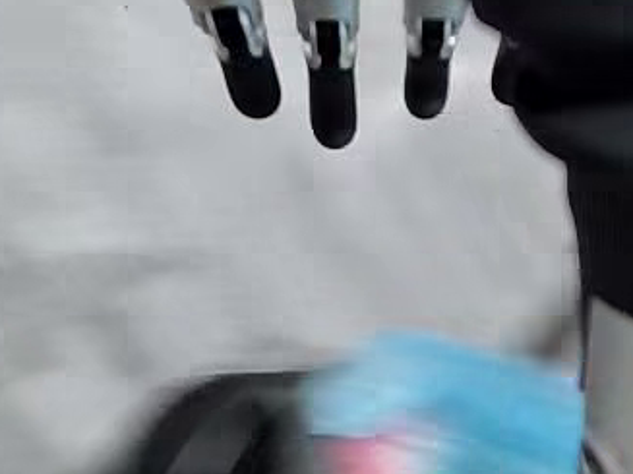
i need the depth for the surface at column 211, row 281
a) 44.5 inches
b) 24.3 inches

b) 24.3 inches

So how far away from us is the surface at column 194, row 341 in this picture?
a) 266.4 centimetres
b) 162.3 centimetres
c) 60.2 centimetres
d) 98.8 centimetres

c) 60.2 centimetres

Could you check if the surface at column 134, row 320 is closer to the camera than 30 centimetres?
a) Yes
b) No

b) No

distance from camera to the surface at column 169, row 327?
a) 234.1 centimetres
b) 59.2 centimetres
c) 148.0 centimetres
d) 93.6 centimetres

b) 59.2 centimetres

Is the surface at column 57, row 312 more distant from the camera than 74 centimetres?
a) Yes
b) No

b) No

